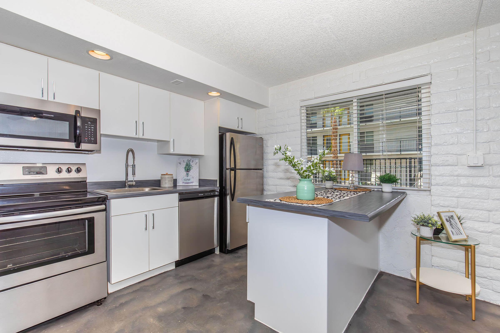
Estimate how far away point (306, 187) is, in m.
1.662
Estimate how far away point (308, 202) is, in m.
1.640
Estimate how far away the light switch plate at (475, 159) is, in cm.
210.2
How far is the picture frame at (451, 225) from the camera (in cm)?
197.5
